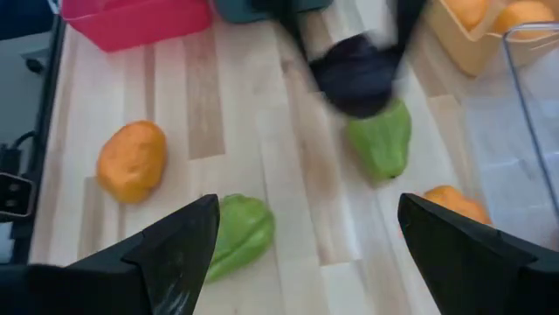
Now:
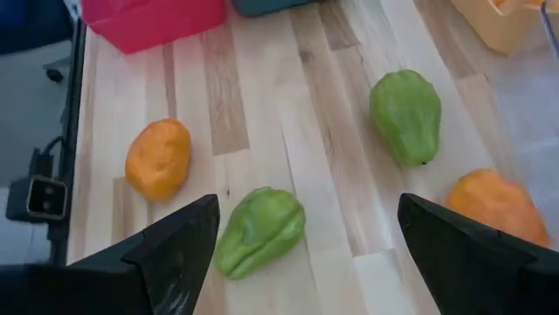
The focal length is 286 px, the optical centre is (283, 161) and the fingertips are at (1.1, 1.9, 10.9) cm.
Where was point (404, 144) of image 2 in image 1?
[375, 159]
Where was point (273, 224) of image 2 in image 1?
[243, 231]
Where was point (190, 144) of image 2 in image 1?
[166, 147]
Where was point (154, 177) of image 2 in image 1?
[126, 178]
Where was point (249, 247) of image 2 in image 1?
[219, 252]
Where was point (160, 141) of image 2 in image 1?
[134, 142]
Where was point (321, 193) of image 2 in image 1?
[293, 202]
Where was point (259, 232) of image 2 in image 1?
[229, 239]
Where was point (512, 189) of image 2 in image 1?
[470, 206]
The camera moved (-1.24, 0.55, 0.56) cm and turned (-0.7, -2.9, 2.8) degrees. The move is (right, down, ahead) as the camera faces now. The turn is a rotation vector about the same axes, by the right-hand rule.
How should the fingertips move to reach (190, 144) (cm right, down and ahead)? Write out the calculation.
Same point in image 1: (166, 147)
Lens distortion: small
Without the rotation = (166, 147) rotated by (0.7, 2.9, -2.8) degrees = (182, 149)
Parallax in x = 182 - 190 = -8 px, too small to triangulate
Depth by eye ≈ 33.2 cm
Right of the camera = (x - centre x) · depth / focal length = (190 - 283) · 33.2 / 286 = -10.8 cm
Down from the camera = (y - centre y) · depth / focal length = (144 - 161) · 33.2 / 286 = -2.0 cm
Offset = (right, down, depth) - fingertips = (-10.8, -2.0, 33.2) - (1.1, 1.9, 10.9) = (-11.9, -3.9, 22.3) cm
Between the fingers? no
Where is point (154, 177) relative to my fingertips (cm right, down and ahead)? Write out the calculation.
Same point in image 1: (126, 178)
Lens distortion: small
Without the rotation = (126, 178) rotated by (0.7, 2.9, -2.8) degrees = (145, 181)
Parallax in x = 145 - 154 = -9 px, too small to triangulate
Depth by eye ≈ 29.5 cm
Right of the camera = (x - centre x) · depth / focal length = (154 - 283) · 29.5 / 286 = -13.3 cm
Down from the camera = (y - centre y) · depth / focal length = (177 - 161) · 29.5 / 286 = 1.7 cm
Offset = (right, down, depth) - fingertips = (-13.3, 1.7, 29.5) - (1.1, 1.9, 10.9) = (-14.4, -0.2, 18.6) cm
Between the fingers? no
